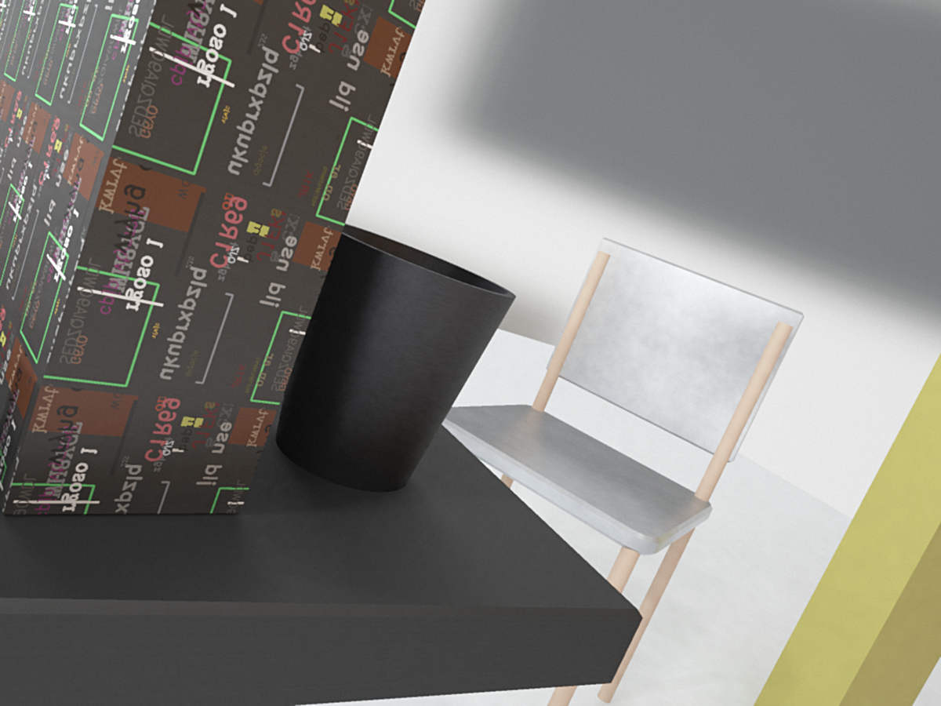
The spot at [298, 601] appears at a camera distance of 17 cm.
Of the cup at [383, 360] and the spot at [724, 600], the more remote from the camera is the spot at [724, 600].
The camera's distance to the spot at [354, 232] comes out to 27 cm.
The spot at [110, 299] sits 15 cm from the camera.
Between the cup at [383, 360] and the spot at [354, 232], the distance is 7 cm.
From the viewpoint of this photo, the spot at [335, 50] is 16 cm away.
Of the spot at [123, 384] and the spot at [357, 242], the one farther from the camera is the spot at [357, 242].
